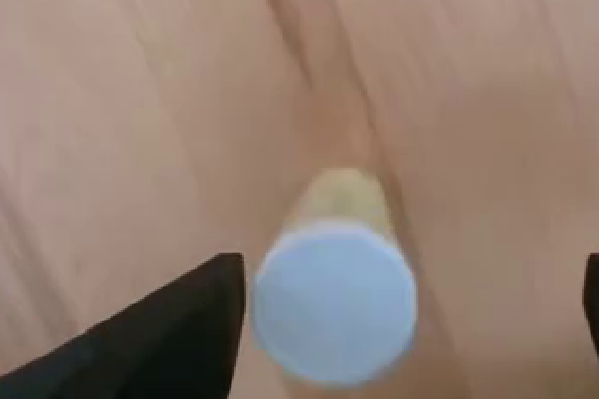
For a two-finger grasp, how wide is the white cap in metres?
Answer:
0.025 m.
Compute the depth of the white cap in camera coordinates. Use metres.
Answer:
0.095 m.
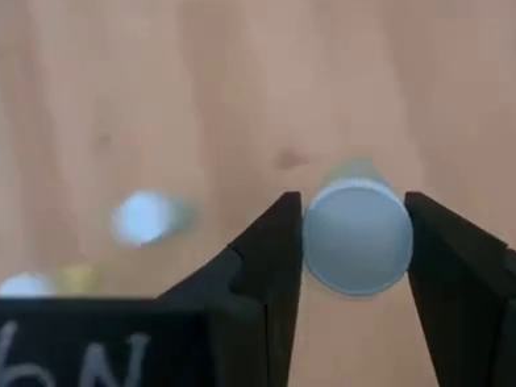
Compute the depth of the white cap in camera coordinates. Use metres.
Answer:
0.094 m.
